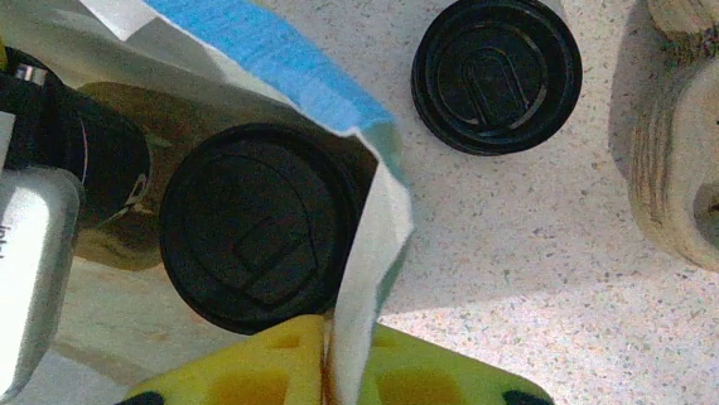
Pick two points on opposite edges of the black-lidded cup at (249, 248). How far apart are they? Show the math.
Actual size ≈ 8.7 cm
Endpoints: (226, 330), (284, 125)
Size in the image = √((284 - 226)² + (330 - 125)²) = 213 px
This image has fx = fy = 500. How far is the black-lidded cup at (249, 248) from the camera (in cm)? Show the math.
Depth = focal length · actual size / size in the image = 500 · 8.7 / 213 = 20.4 cm
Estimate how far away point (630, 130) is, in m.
0.297
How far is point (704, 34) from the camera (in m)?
0.233
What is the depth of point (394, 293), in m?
0.312
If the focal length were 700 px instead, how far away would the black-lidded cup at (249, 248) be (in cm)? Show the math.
Depth = focal length · actual size / size in the image = 700 · 8.7 / 213 = 28.6 cm
